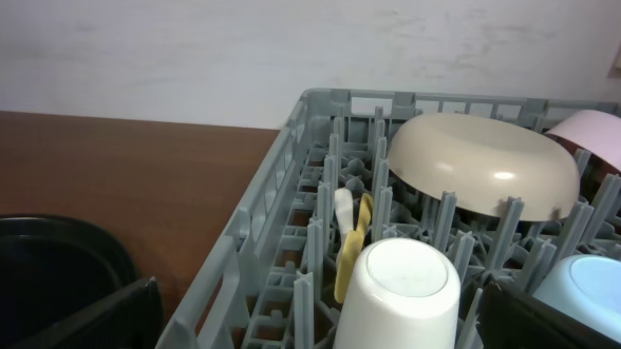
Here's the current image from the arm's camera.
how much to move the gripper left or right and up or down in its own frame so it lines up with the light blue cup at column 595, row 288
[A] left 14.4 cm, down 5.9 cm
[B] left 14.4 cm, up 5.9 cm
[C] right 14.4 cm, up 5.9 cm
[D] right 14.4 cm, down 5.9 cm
D
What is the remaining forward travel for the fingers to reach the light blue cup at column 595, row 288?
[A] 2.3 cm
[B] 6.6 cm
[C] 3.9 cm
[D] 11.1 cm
B
